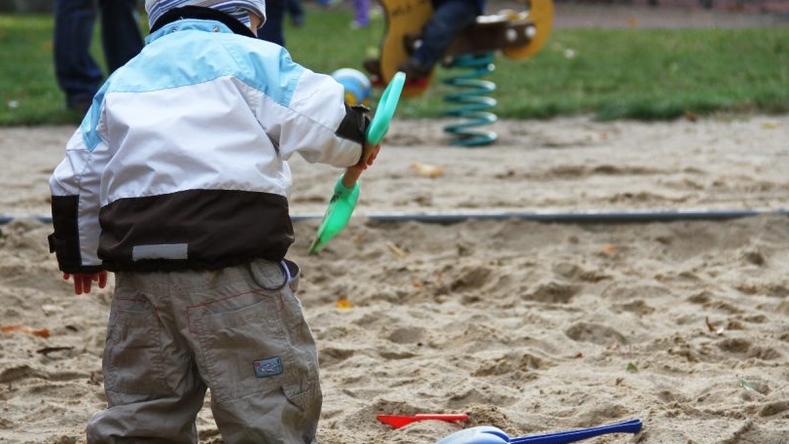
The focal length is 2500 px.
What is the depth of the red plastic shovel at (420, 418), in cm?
622.7
